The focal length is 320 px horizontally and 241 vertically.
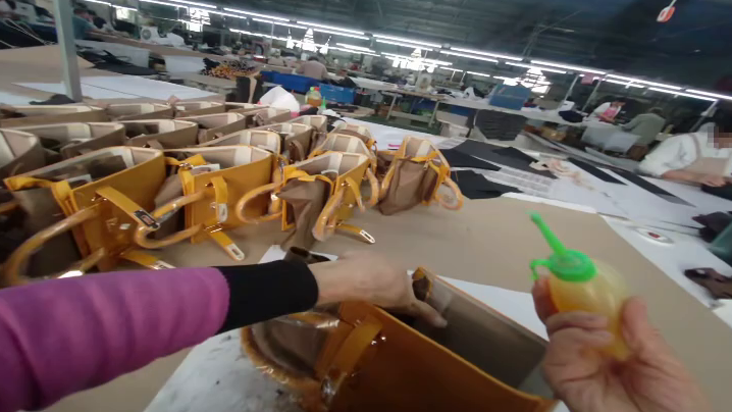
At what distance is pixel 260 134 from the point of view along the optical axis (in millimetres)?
719

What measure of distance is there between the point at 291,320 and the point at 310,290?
10.2 cm

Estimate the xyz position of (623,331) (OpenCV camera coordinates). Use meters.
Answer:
(0.166, 0.104, 0.231)

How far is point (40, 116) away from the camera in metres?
0.591

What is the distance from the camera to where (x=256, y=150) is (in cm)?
60.4

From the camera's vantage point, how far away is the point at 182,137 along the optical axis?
2.130ft

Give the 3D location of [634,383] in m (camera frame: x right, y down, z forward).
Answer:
(0.163, 0.139, 0.226)

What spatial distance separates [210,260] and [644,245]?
1134 mm

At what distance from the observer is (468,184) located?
43.15 inches

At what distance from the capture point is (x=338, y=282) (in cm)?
26.3

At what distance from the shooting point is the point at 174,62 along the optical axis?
4.415 metres

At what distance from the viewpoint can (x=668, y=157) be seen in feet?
6.906

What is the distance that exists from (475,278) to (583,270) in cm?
34.1

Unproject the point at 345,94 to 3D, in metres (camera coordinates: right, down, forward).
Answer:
(-0.272, -1.951, 3.890)

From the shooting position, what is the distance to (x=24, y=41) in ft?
5.861
